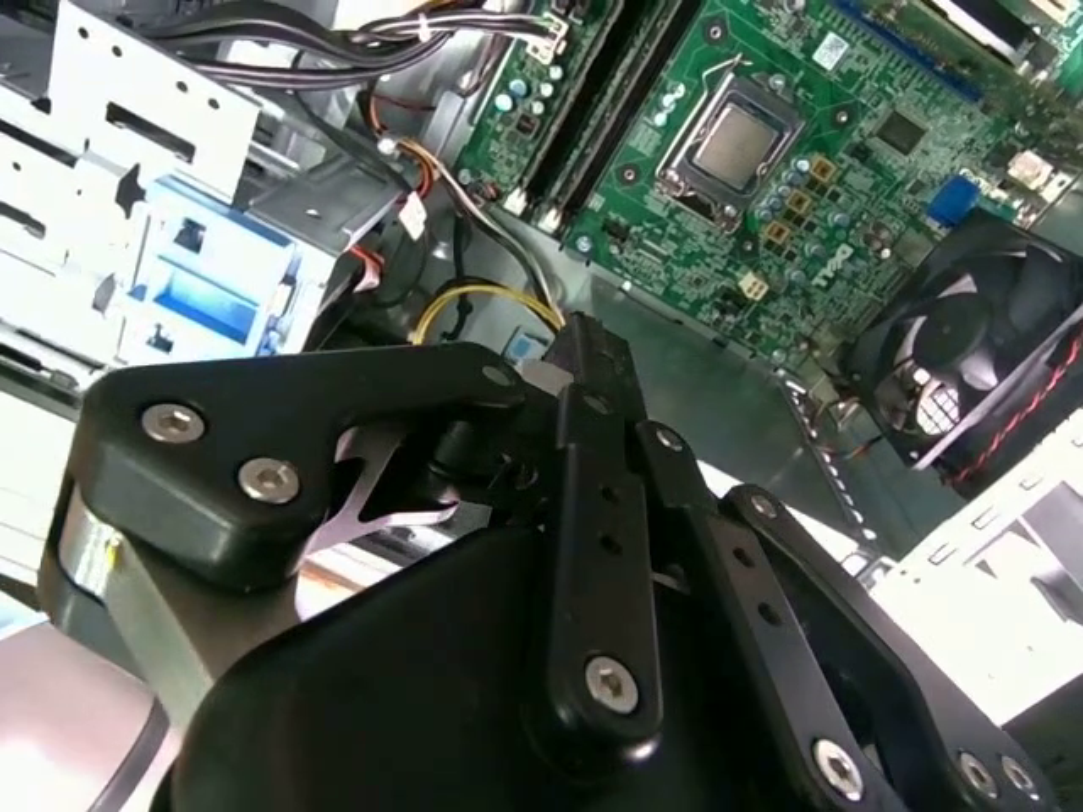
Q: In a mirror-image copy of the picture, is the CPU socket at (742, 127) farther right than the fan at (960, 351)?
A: yes
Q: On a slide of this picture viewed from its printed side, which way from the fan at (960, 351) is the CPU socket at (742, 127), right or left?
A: left
